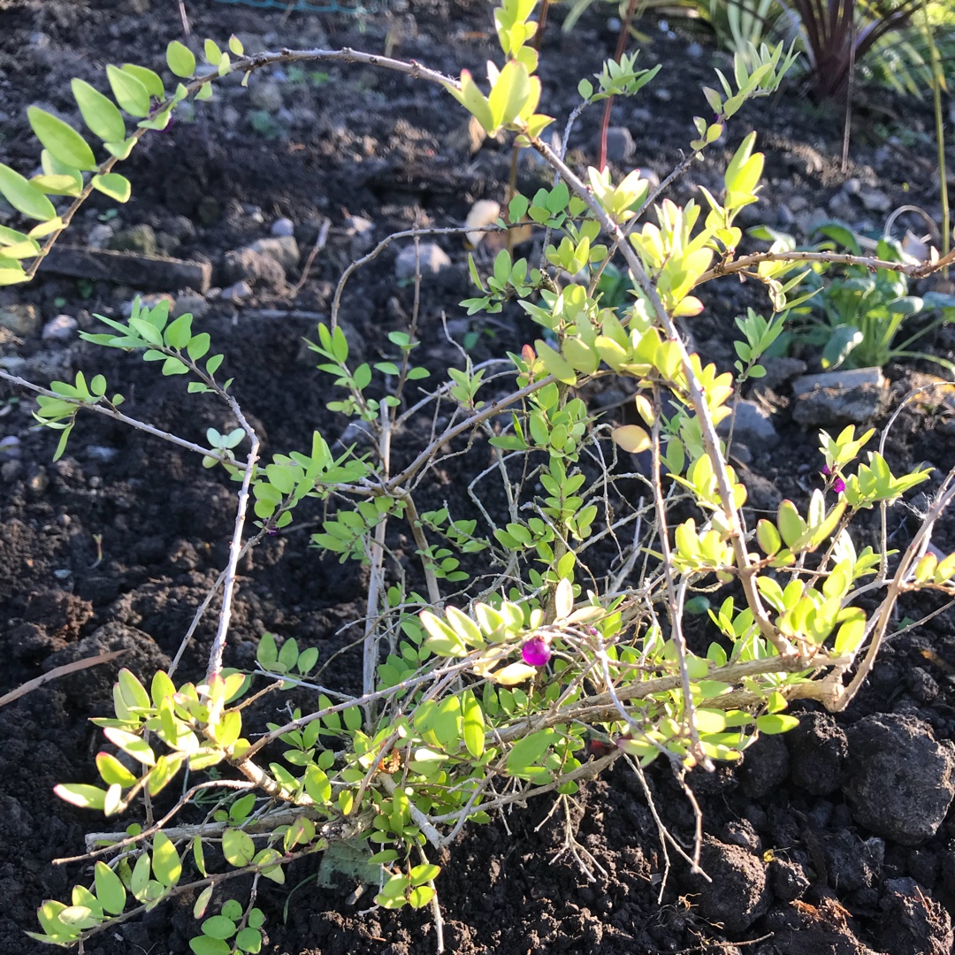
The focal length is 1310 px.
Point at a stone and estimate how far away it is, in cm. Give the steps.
Location: (839, 397)
Edges: (792, 408), (887, 390)
Size in the image = √((887 − 792)² + (408 − 390)²) = 97 px
Actual size ≈ 5.9 cm
Distance from the camera = focal length × actual size / size in the image = 1310 × 5.9 / 97 = 79.7 cm
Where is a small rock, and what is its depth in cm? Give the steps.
Location: (730, 885)
Edges: (709, 836), (746, 929)
Size in the image = √((746 − 709)² + (929 − 836)²) = 100 px
Actual size ≈ 4.1 cm
Distance from the camera = focal length × actual size / size in the image = 1310 × 4.1 / 100 = 53.7 cm
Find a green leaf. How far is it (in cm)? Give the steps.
Location: (61, 140)
Edges: (27, 109), (95, 168)
Size in the image = √((95 − 27)² + (168 − 109)²) = 90 px
Actual size ≈ 2.8 cm
Distance from the camera = focal length × actual size / size in the image = 1310 × 2.8 / 90 = 40.8 cm
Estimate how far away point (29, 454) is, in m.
0.733
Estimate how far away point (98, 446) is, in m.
0.749
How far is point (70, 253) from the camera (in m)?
0.863
